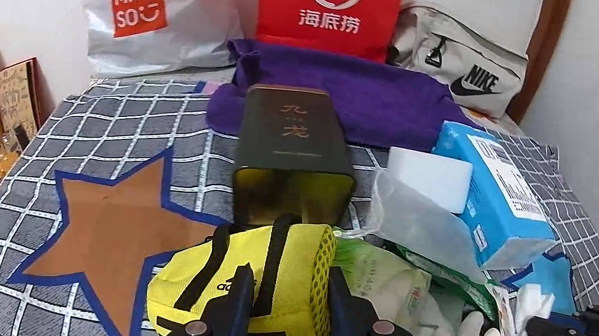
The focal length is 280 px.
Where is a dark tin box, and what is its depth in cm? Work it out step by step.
Position in the image: (293, 165)
Edges: (236, 154), (347, 154)
Apparent span = 347 - 236 = 111 px
Actual span ≈ 7.4 cm
Depth = focal length · actual span / apparent span = 280 · 7.4 / 111 = 18.7 cm
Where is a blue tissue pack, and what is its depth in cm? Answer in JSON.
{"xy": [505, 218], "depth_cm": 18.0}
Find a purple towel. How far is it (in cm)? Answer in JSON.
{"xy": [385, 107], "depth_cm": 37.3}
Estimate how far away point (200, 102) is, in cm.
31.7
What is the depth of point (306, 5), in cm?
35.6
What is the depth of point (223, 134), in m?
0.276
